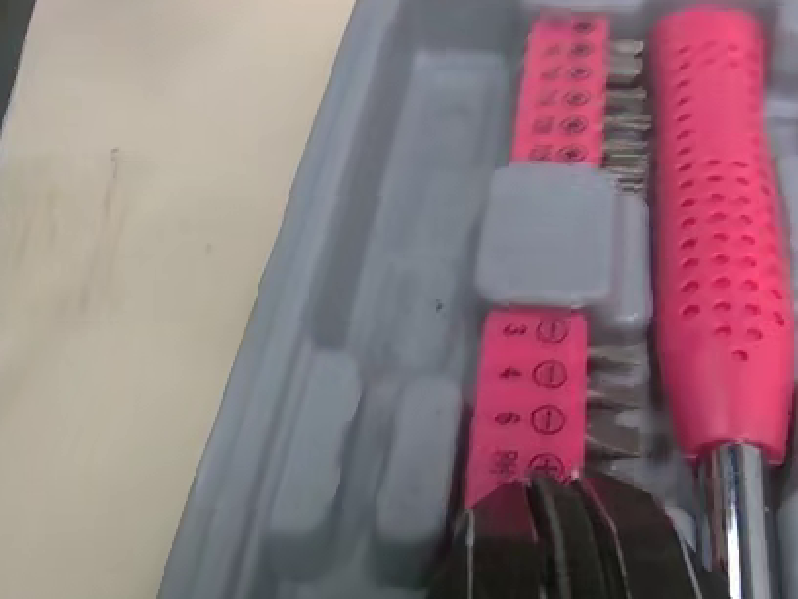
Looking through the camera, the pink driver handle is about 12.7 cm away.
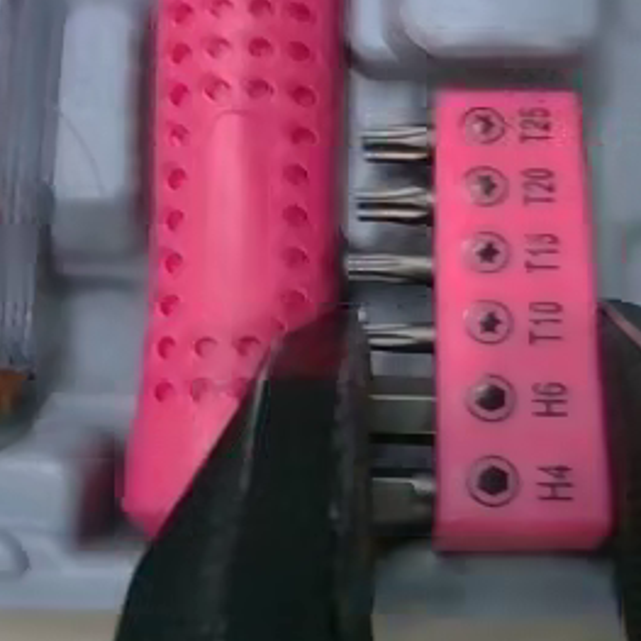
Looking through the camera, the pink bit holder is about 9.7 cm away.
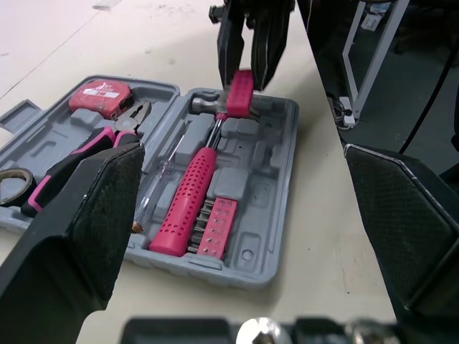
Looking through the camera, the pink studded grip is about 20.6 cm away.
